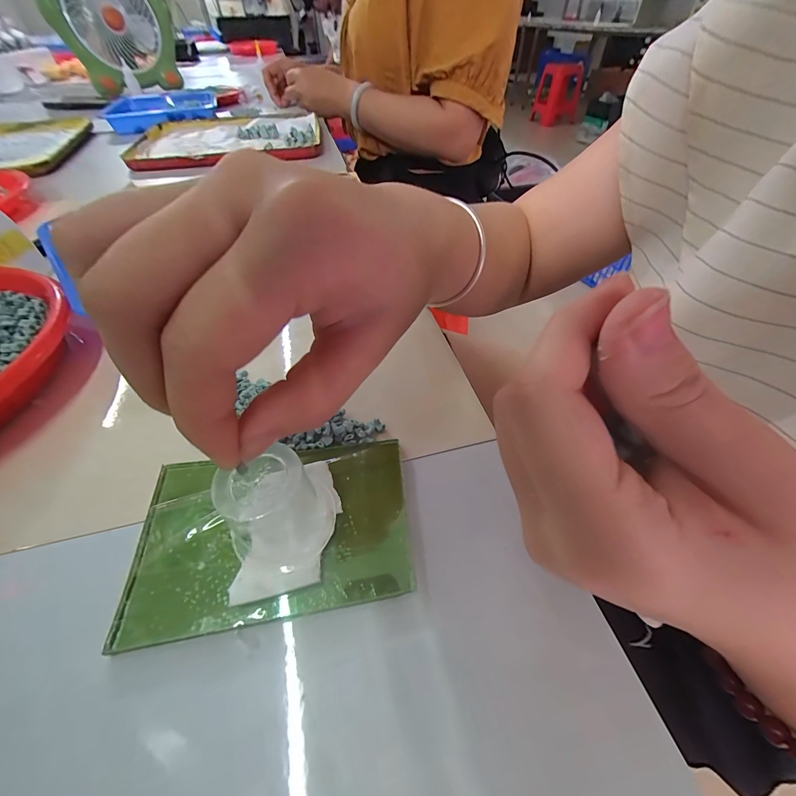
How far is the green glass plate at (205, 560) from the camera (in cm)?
13.7
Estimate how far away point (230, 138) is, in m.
0.49
